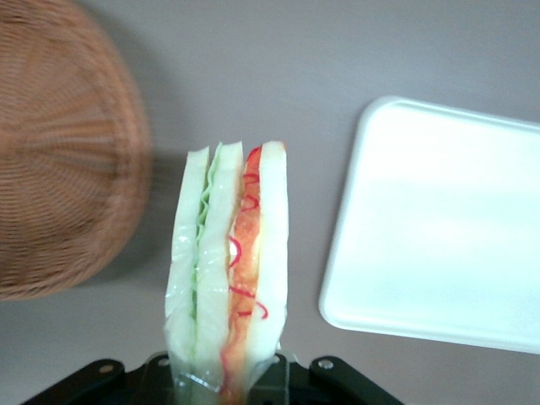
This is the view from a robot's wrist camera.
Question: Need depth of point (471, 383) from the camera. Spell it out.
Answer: seventeen inches

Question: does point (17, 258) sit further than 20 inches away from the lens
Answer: nope

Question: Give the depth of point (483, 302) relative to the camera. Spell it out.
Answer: fifteen inches

